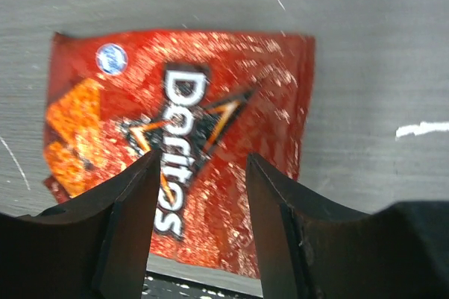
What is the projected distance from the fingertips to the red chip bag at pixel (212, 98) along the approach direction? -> That'd be 6.4 centimeters.
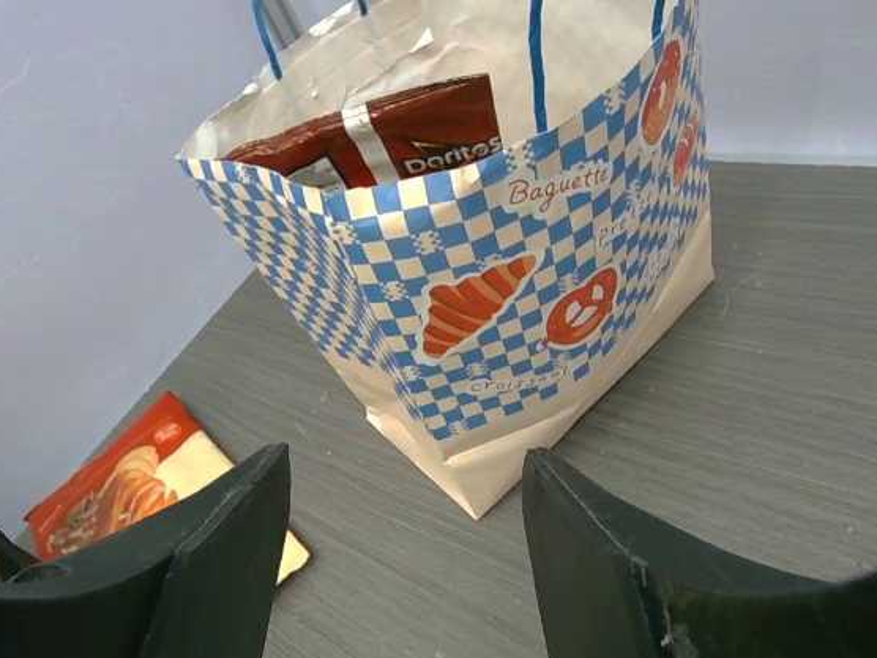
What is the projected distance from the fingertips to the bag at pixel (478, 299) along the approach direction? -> That'd be 14.4 centimeters.
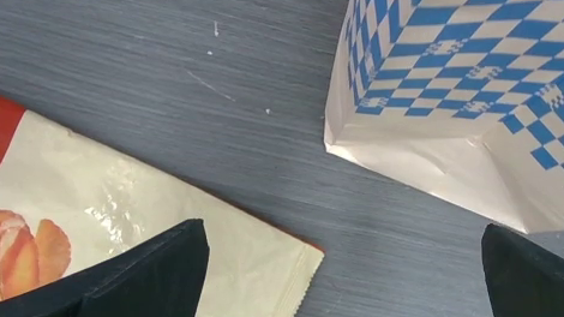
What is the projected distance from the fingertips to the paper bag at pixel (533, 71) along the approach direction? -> That'd be 5.7 centimeters.
